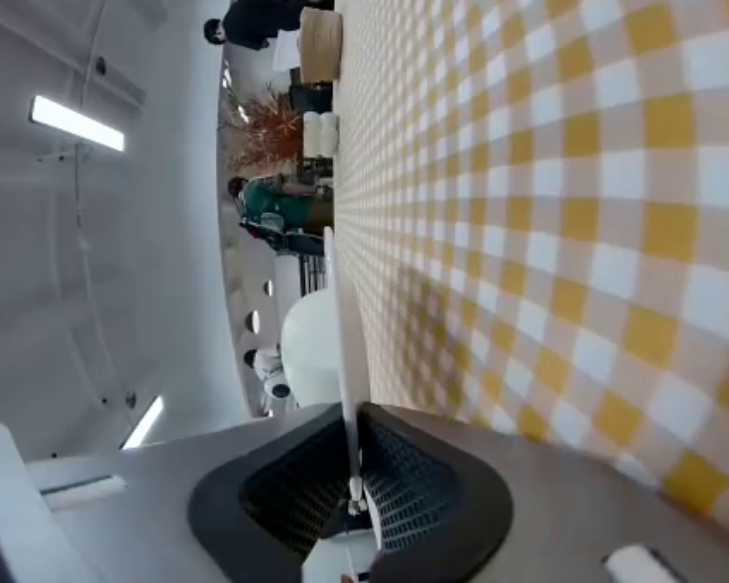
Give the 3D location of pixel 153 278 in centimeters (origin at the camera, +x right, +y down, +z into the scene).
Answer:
(-320.4, -14.9, 326.6)

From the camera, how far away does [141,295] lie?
3210 mm

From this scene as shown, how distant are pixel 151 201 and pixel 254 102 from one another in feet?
13.126

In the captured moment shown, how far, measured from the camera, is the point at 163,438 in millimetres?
3444

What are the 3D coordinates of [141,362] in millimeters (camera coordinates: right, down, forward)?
(-3471, 1177, 3240)

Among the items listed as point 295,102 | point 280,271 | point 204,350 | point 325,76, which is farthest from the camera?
point 280,271

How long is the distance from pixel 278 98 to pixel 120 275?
4245mm

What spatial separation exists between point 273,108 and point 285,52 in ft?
0.580

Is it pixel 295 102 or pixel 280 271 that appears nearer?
pixel 295 102

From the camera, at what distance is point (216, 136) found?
311.7 centimetres

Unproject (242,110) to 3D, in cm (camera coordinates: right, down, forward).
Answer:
(-26.5, -39.1, 45.2)

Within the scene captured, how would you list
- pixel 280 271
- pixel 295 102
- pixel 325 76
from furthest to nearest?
pixel 280 271
pixel 295 102
pixel 325 76

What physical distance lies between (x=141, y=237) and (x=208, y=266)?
114.5cm

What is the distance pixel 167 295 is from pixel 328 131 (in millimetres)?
4156

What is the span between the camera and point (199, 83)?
2775 mm

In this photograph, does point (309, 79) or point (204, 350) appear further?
point (204, 350)

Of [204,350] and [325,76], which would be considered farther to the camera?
[204,350]

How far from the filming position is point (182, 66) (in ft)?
8.486

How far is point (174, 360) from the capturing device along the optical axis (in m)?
3.624

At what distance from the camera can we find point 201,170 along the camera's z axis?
3185mm

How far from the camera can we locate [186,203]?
10.611ft

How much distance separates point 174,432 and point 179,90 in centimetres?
564.2

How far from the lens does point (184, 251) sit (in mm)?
3386
